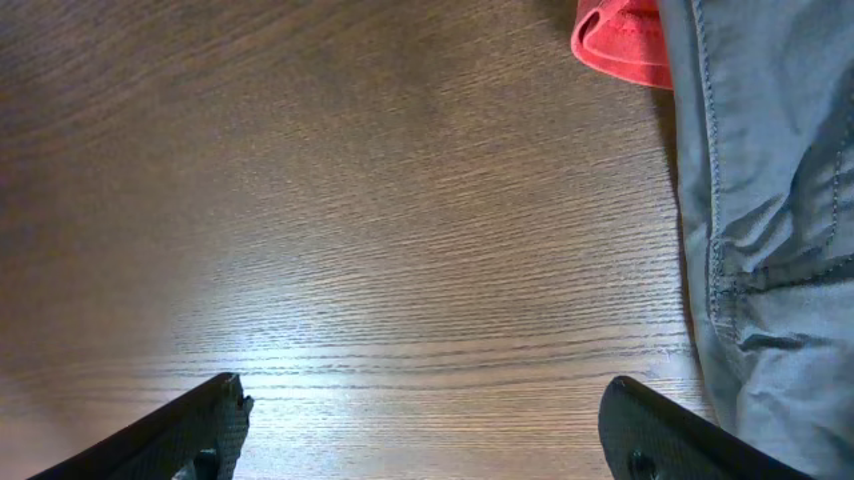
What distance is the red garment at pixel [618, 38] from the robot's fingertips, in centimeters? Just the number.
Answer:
12.3
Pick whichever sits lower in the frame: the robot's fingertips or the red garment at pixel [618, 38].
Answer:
the robot's fingertips
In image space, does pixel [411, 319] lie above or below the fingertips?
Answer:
above
